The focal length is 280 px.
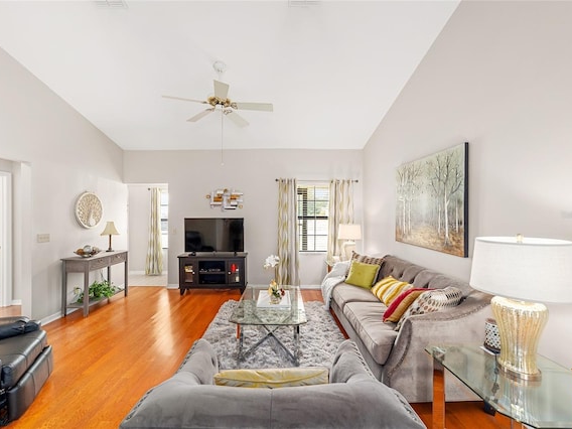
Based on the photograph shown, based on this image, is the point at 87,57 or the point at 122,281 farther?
the point at 122,281

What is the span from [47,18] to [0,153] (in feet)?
5.35

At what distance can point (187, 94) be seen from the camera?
387cm

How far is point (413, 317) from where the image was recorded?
2.15 metres

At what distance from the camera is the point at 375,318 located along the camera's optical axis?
2.74 m

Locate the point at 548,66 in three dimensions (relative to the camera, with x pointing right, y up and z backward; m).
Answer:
(1.73, 0.98, -1.92)

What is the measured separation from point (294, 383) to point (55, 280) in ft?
14.3

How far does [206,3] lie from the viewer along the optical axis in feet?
8.65

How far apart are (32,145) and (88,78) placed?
45.1 inches

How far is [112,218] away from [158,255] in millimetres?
1821

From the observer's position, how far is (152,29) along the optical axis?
2.90m

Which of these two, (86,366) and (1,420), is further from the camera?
(86,366)

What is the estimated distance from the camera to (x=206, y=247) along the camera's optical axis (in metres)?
5.27

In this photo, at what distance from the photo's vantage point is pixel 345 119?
4.64 m

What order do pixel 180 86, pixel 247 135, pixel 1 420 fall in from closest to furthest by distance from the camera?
1. pixel 1 420
2. pixel 180 86
3. pixel 247 135

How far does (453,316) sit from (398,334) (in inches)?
16.7

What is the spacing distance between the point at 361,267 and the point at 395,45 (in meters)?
2.77

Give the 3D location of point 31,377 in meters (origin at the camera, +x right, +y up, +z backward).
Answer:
(-1.97, -1.26, -2.07)

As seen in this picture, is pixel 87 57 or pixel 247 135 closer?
pixel 87 57

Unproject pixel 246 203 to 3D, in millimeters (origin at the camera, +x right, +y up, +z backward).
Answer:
(-807, 211, -5561)

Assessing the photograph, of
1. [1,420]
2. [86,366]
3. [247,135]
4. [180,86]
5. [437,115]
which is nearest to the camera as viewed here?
[1,420]

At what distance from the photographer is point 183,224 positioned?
18.2 ft

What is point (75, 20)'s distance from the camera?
279cm
